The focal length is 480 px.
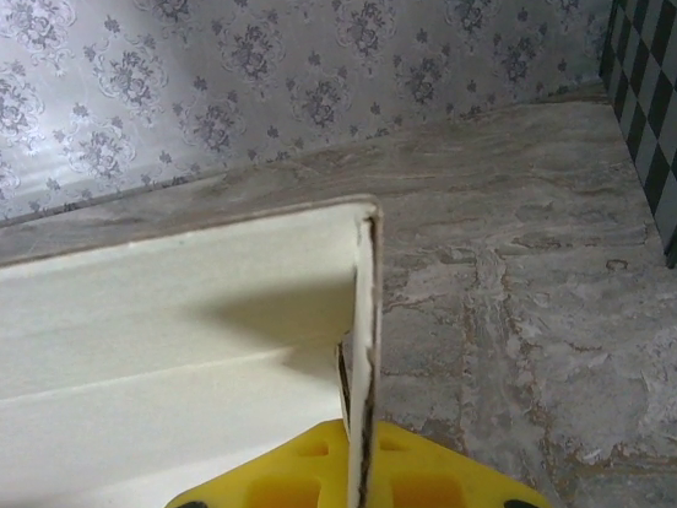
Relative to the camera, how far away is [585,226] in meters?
0.349

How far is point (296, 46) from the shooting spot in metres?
0.479

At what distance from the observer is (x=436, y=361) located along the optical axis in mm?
273

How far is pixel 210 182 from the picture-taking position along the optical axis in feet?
1.589

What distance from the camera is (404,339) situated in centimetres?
28.9

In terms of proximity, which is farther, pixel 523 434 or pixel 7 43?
pixel 7 43

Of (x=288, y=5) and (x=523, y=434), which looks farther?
(x=288, y=5)

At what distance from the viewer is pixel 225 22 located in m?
0.453

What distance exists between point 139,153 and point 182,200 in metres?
0.085

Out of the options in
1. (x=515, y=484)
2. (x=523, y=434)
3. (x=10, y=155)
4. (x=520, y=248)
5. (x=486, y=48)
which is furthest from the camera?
(x=486, y=48)

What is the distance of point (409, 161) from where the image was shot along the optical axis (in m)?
0.461

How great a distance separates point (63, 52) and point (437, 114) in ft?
1.247

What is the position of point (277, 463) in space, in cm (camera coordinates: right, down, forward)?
(-1.0, 3.3, 7.5)

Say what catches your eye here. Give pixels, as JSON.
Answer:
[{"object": "upright beige side wall", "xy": [363, 293]}, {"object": "box", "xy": [139, 342]}]

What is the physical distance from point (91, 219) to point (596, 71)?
0.587m

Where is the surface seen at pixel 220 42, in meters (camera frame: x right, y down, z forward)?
(-0.112, -0.201, 0.461)

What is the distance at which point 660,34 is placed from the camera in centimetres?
36.1
